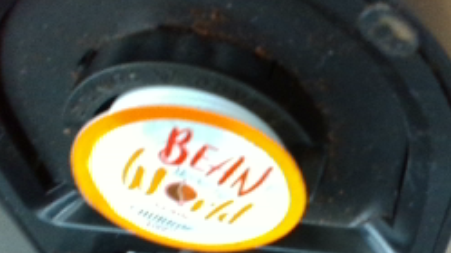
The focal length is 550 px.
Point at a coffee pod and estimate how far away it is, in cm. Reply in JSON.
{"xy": [187, 172], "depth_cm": 11.5}
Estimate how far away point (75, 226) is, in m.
0.16
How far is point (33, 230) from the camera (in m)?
0.16
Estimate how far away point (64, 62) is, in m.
0.12
